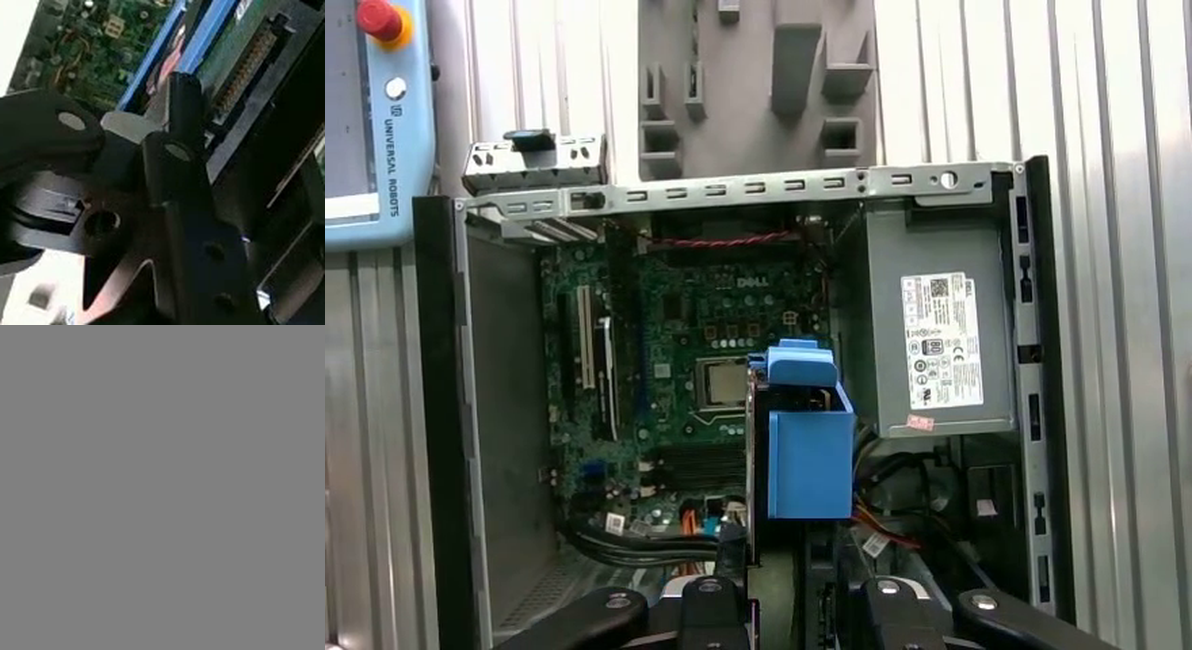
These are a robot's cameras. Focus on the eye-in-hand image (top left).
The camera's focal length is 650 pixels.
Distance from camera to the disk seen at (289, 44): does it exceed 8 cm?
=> Yes.
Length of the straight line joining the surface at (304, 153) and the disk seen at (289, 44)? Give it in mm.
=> 23 mm.
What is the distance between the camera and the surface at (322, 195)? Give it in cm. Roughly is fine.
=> 13 cm.
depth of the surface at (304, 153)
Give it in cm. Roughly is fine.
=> 13 cm.
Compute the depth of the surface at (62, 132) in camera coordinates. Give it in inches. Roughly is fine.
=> 4 in.
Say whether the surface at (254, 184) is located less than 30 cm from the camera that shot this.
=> Yes.
